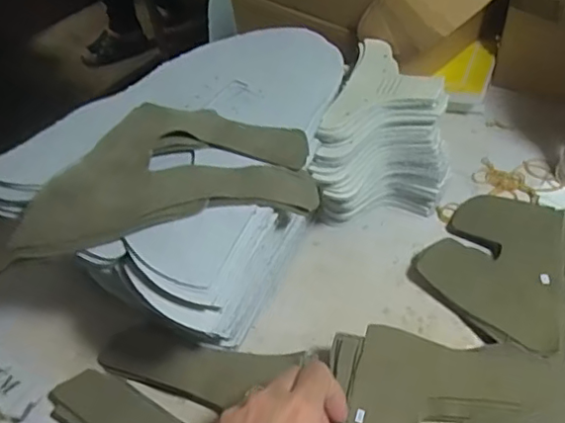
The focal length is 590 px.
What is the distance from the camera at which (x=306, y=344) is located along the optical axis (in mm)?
437

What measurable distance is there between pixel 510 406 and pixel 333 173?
7.83 inches

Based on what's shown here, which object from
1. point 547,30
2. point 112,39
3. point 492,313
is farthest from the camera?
point 112,39

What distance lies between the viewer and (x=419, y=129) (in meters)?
0.45

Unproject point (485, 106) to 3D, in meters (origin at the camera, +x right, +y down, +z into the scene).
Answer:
(0.212, -0.110, 0.607)

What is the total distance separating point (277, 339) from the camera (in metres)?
0.44

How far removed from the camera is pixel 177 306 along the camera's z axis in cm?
35.3

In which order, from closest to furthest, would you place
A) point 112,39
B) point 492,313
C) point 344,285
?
point 492,313, point 344,285, point 112,39

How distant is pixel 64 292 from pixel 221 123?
0.19m

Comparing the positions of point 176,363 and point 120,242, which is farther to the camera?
point 176,363

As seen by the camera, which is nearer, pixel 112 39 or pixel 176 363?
pixel 176 363

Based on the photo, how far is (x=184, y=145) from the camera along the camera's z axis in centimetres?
42.0

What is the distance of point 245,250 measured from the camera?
0.37 metres

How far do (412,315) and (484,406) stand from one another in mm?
92

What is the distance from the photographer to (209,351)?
1.353 ft

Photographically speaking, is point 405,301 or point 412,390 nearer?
point 412,390

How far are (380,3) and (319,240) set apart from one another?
0.675ft

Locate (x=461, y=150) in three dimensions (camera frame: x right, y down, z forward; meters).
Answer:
(0.173, -0.059, 0.562)

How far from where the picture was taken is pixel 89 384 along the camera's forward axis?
16.11 inches

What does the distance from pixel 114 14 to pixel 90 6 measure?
0.11 metres

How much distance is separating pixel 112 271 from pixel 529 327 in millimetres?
285

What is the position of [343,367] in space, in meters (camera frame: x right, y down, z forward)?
(0.040, 0.102, 0.384)

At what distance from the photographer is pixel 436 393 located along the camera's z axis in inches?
14.66
